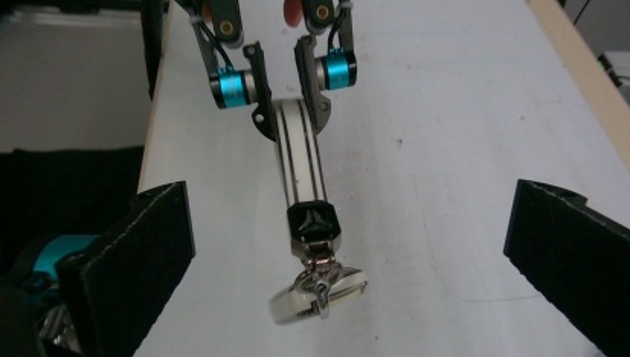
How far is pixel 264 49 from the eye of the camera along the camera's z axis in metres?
0.405

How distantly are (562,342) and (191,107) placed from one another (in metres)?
0.404

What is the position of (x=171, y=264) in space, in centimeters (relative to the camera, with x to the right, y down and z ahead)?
(-3.4, 2.1, 7.9)

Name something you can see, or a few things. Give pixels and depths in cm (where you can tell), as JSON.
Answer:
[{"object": "metal ring", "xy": [319, 296]}, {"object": "clasp", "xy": [313, 225], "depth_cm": 11.1}]

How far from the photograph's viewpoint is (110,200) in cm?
40.6

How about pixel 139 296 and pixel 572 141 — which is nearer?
pixel 139 296

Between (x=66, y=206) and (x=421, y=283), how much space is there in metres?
0.408

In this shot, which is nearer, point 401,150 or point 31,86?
point 401,150

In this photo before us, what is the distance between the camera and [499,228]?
12.36 inches

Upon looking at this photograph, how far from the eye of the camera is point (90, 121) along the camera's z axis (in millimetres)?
1068

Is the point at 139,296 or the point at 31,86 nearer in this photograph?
the point at 139,296

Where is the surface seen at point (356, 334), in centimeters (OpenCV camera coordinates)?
(3.2, 12.4, 26.1)

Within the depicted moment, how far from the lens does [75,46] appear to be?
1217mm

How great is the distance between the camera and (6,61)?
45.58 inches

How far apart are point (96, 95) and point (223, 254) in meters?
1.125

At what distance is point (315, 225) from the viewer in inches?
4.35

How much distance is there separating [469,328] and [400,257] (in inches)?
3.03

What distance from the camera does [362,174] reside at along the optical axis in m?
0.331
